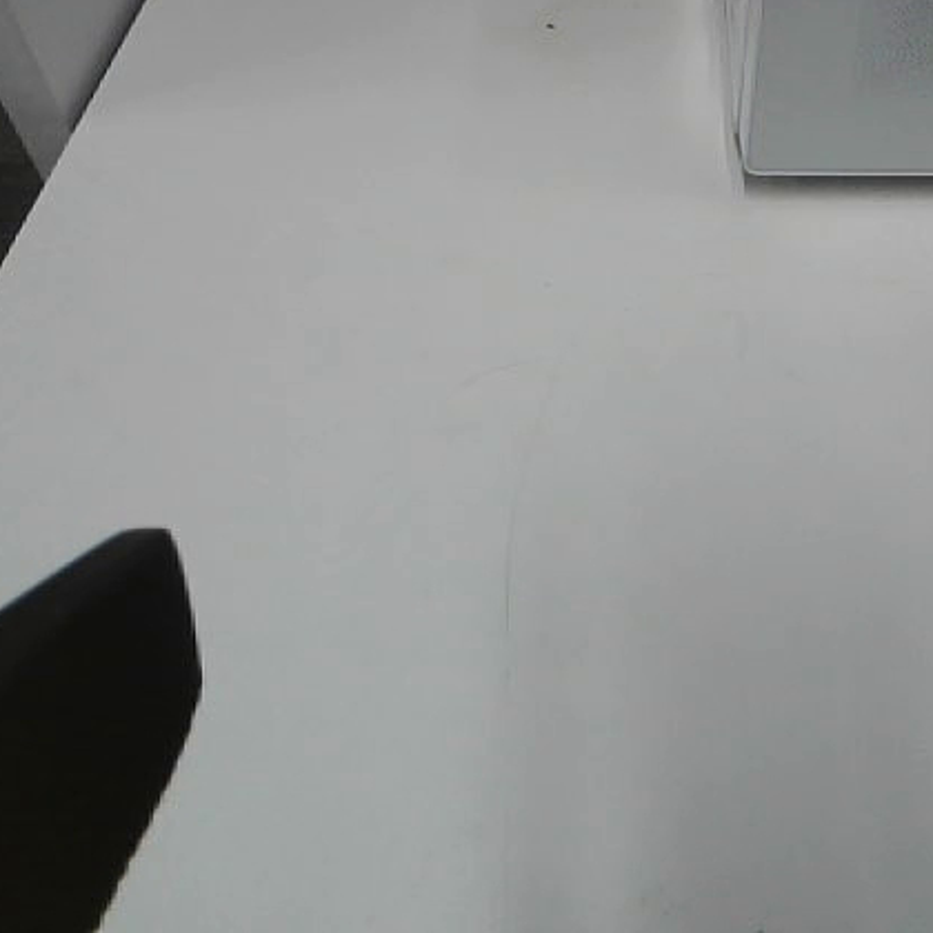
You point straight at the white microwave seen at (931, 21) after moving 13.5cm to the right and 3.8cm up.
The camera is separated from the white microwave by 45.9cm.
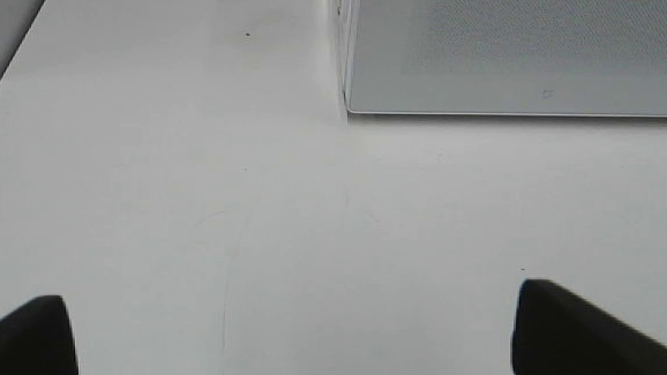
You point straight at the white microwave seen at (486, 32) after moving 16.2cm to the right and 3.6cm up.
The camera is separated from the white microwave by 46.9cm.
